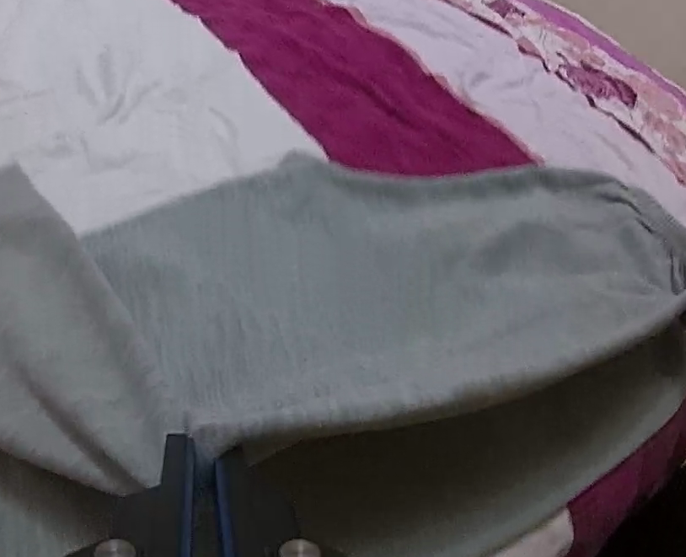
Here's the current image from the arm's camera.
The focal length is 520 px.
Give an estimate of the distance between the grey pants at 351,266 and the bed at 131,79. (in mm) Looks like 268 millimetres.
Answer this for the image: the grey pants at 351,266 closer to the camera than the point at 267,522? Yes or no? No.
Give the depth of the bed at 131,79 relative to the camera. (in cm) About 38.0 centimetres.
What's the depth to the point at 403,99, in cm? Approximately 41.3 centimetres.
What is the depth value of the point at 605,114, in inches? 20.0 inches.
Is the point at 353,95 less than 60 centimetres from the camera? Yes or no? Yes.
